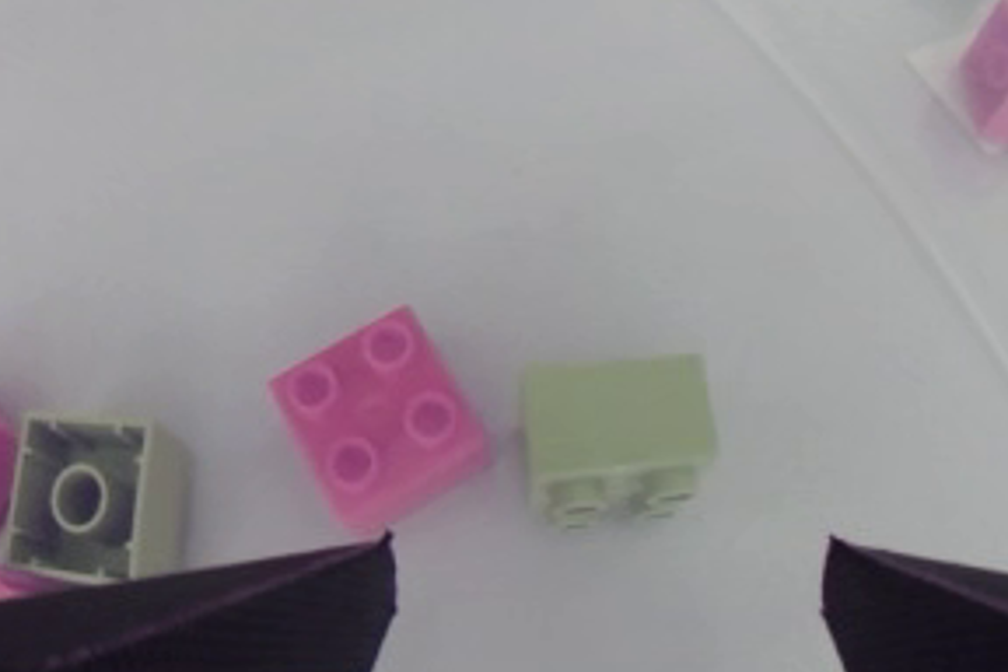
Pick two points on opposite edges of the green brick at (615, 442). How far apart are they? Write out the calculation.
True size ~ 3.1 cm
Opposite edges: (525, 450), (714, 434)
Apparent size = sqrt((714 - 525)**2 + (450 - 434)**2) = 190 px
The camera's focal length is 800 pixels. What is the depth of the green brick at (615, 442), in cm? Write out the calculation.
Depth = focal length * true size / apparent size = 800 * 3.1 / 190 = 13.1 cm
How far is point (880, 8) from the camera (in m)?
0.22
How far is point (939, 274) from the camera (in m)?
0.19
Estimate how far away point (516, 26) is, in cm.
20.1
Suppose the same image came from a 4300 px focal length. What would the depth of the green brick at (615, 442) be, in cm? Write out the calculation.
Depth = focal length * true size / apparent size = 4300 * 3.1 / 190 = 70.2 cm
